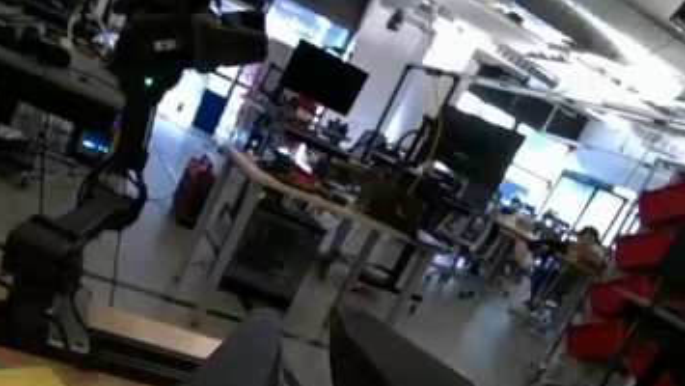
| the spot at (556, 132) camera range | 517.6 cm. |
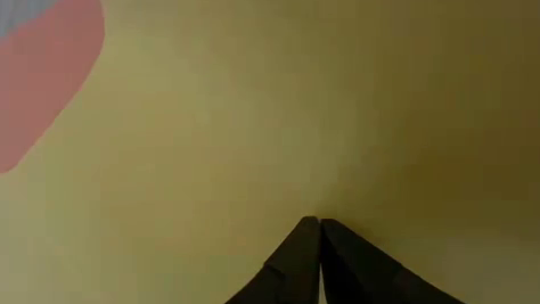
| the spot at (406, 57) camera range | 9.6 cm. |
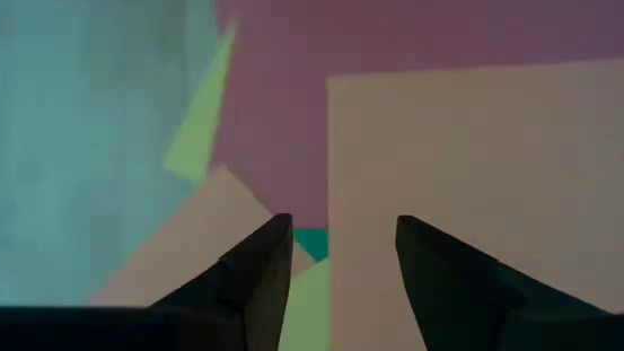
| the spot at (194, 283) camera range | 6.4 cm. |
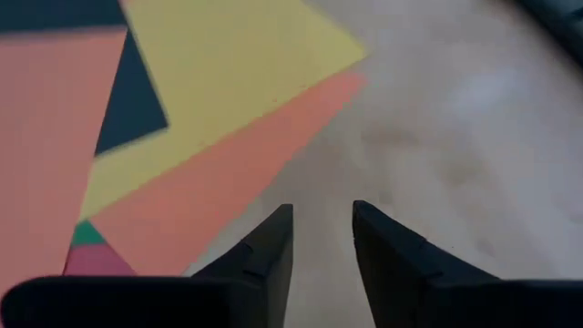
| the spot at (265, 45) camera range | 29.1 cm. |
